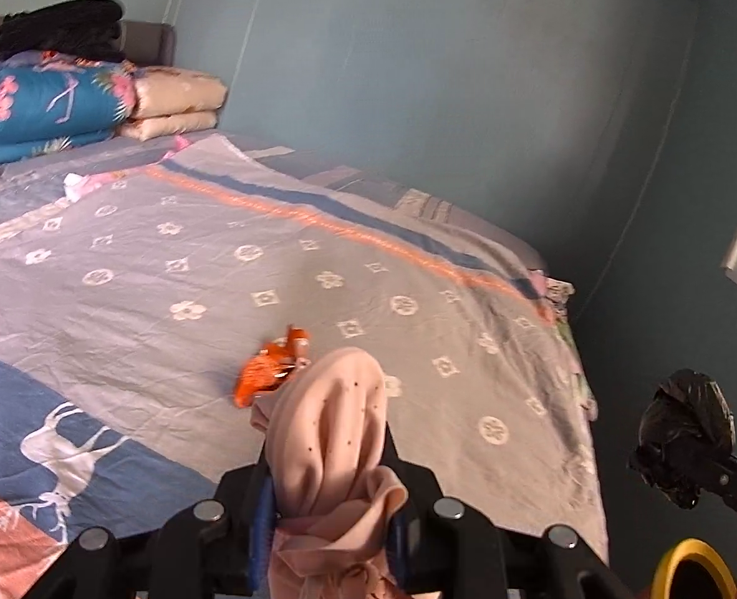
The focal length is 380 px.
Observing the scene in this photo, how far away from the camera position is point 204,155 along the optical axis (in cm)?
96.1

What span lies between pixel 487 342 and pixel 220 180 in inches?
28.64

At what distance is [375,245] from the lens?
0.816 meters

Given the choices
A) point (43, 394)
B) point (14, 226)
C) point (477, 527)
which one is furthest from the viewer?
point (14, 226)

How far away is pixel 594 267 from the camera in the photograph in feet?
5.211

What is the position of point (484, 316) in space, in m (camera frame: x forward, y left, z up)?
(0.703, -0.220, -0.029)

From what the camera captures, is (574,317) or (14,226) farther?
(574,317)

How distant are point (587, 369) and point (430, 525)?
1.594m

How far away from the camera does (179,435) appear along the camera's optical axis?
31.4cm

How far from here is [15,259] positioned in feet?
1.426

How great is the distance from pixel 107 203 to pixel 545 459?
90.2 cm

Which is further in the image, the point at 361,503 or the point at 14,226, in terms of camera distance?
the point at 14,226

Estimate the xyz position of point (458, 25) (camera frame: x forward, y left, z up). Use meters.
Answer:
(1.373, -0.438, 1.239)

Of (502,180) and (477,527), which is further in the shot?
(502,180)

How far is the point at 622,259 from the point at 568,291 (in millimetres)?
724

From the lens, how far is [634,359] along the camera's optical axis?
1060mm

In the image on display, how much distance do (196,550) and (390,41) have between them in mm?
1913

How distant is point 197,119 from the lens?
1.631 meters

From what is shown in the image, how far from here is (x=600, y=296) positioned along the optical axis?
5.036 feet

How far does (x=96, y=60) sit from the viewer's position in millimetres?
964

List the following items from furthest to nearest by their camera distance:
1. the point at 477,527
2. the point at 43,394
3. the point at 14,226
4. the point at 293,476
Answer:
1. the point at 14,226
2. the point at 43,394
3. the point at 293,476
4. the point at 477,527

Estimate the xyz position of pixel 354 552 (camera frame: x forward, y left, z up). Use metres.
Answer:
(0.073, 0.002, -0.057)

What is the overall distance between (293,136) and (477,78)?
3.074 ft
